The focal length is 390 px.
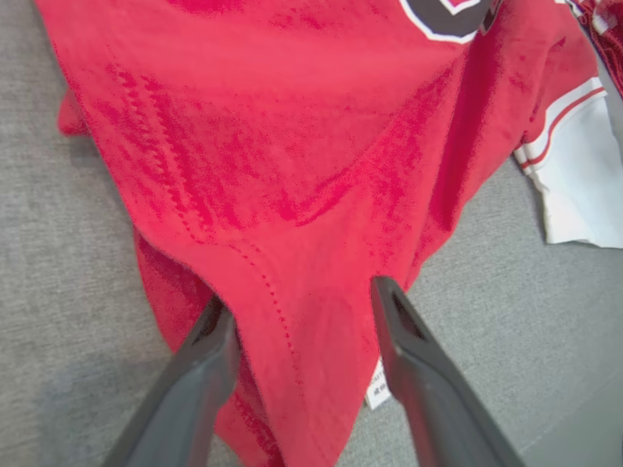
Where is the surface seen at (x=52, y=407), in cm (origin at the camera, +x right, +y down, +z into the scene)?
(-6.4, 4.3, 9.5)

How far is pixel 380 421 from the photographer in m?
0.143

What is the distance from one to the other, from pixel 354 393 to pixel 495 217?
0.119 m

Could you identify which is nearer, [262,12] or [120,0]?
[120,0]

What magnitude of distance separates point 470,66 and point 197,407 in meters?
0.184

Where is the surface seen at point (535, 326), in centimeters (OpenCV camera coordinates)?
(11.5, 4.8, 19.5)

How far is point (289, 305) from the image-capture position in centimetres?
10.9

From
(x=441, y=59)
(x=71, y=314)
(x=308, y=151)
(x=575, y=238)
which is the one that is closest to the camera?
(x=71, y=314)

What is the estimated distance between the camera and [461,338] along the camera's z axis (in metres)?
0.168

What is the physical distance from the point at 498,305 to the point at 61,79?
194 millimetres

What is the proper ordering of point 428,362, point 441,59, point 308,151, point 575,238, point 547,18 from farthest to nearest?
point 575,238 > point 547,18 > point 441,59 > point 308,151 > point 428,362

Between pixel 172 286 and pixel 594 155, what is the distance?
0.288 m

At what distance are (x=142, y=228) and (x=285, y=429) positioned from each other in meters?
0.068

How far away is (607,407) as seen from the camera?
0.782m

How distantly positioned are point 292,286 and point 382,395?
6.4 centimetres

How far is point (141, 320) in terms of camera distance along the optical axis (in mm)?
108

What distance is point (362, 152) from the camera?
0.146 m

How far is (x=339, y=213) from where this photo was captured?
137 mm

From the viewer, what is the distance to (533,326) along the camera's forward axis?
194mm

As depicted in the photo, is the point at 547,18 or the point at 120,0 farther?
the point at 547,18

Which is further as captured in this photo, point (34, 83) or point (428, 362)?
point (34, 83)

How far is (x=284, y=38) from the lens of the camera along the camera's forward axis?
0.451 feet

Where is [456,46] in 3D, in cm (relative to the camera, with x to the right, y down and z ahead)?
(6.1, -7.9, 16.2)
